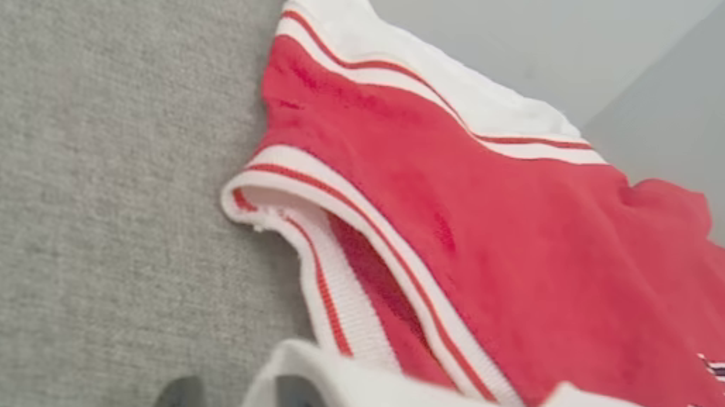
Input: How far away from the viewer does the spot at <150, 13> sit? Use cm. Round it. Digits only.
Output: 20
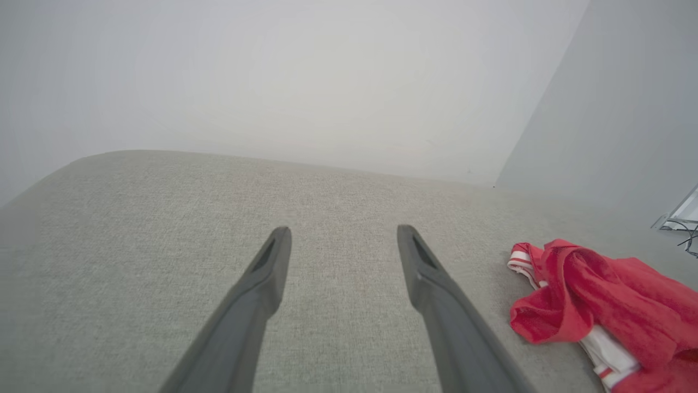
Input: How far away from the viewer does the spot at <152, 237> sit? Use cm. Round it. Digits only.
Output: 24
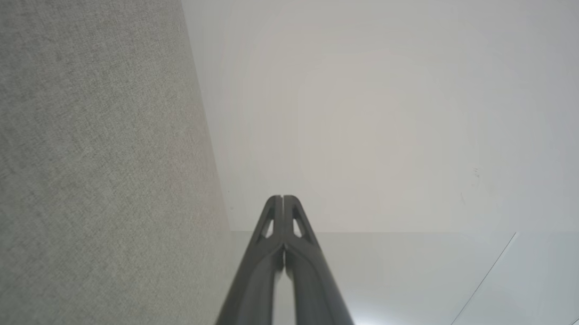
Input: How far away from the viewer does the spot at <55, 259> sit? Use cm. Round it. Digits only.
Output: 14
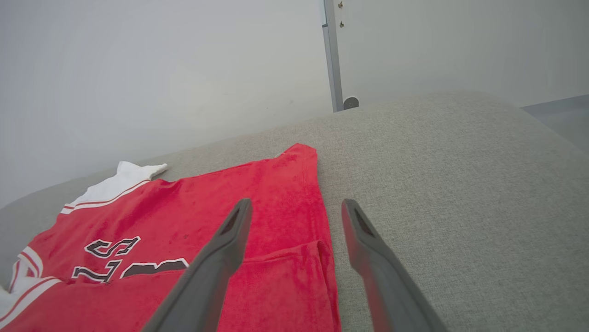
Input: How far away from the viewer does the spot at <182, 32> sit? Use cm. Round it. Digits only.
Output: 47
